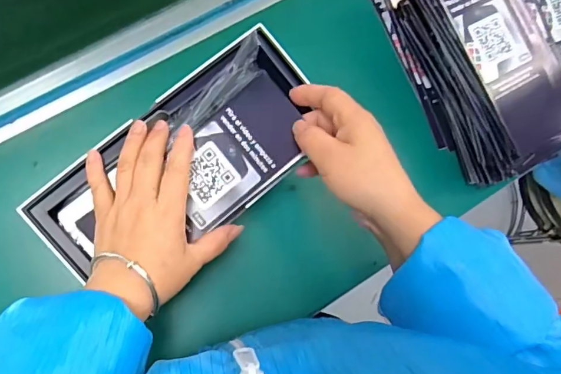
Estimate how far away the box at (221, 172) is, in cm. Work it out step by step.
Opposite edges: (64, 262), (305, 76)
Real size: about 25.5 cm
Size in the image = sqrt((305 - 64)^2 + (262 - 76)^2) = 304 px
Focal length: about 470 px
Depth = focal length * real size / size in the image = 470 * 25.5 / 304 = 39.4 cm
